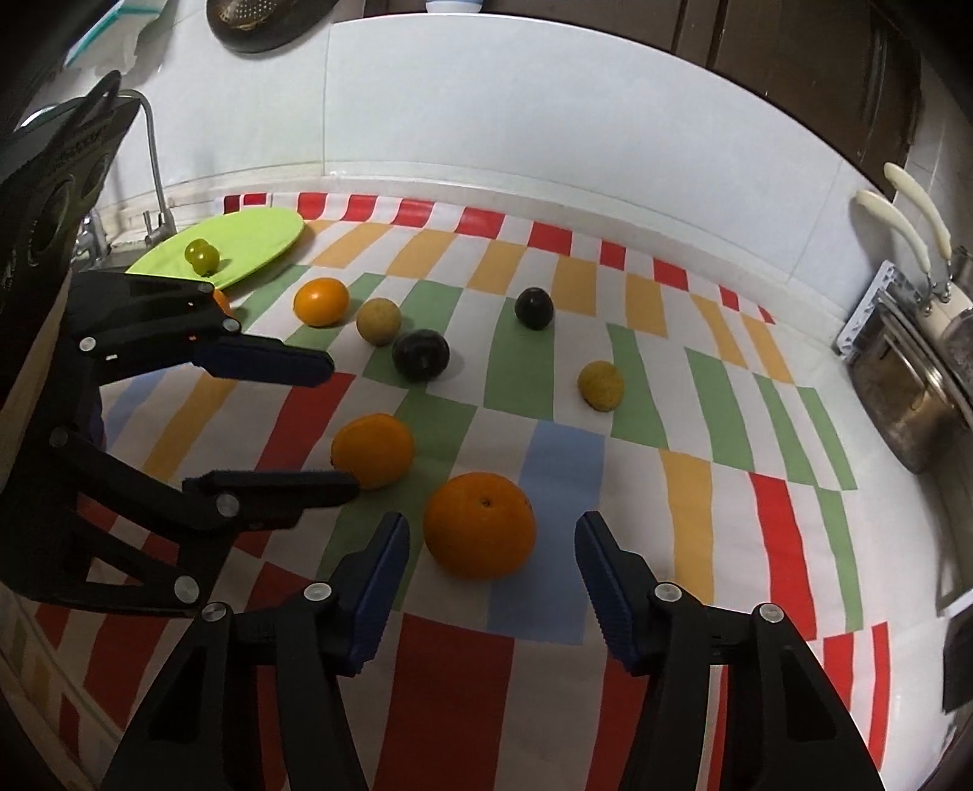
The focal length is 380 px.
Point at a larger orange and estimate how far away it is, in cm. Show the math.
Pixel: (481, 527)
Edge pixels: (423, 526), (536, 526)
Apparent size = 536 - 423 = 113 px
Physical size ≈ 3.9 cm
Distance from the camera = focal length × physical size / apparent size = 380 × 3.9 / 113 = 13.1 cm
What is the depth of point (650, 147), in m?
0.282
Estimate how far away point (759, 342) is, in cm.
30.4
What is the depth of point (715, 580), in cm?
14.5
